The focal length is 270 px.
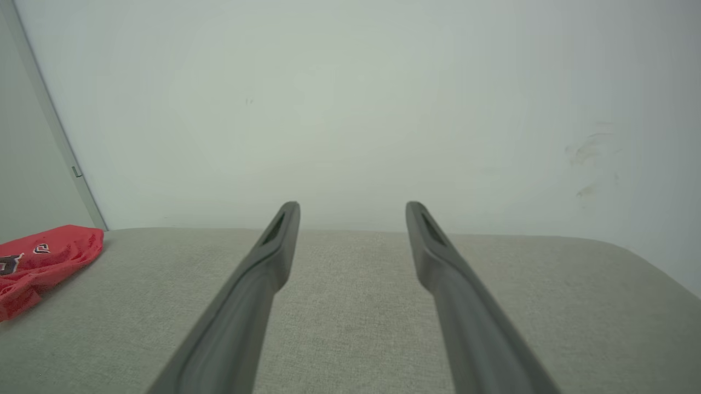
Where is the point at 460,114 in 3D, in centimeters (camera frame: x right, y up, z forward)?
(23.0, 16.5, 54.9)

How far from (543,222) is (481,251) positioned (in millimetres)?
299

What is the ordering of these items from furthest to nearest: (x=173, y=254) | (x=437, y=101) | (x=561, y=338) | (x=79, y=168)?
(x=79, y=168), (x=437, y=101), (x=173, y=254), (x=561, y=338)

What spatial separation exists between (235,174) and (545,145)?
72.5 cm

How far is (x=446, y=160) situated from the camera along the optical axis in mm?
587

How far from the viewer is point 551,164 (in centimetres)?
54.9

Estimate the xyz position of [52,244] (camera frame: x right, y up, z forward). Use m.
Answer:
(-0.559, -0.094, 0.474)

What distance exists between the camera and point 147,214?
32.41 inches

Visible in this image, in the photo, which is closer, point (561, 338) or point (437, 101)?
point (561, 338)

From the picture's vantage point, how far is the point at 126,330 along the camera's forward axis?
0.30 meters

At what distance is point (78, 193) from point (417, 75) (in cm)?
106.1

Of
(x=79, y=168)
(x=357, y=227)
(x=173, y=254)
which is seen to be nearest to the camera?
(x=173, y=254)

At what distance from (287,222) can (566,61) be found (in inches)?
24.77

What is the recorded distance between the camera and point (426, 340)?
26.5cm

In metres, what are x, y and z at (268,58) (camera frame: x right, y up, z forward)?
(-0.179, 0.301, 0.585)

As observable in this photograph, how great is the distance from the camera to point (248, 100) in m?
0.63

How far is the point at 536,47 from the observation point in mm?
482

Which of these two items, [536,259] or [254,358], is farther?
[536,259]

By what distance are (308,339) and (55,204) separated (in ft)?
3.20

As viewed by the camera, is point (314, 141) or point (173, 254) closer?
point (173, 254)

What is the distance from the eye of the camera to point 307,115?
2.009 ft

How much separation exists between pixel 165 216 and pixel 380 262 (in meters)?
0.74

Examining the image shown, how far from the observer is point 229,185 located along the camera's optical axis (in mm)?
721
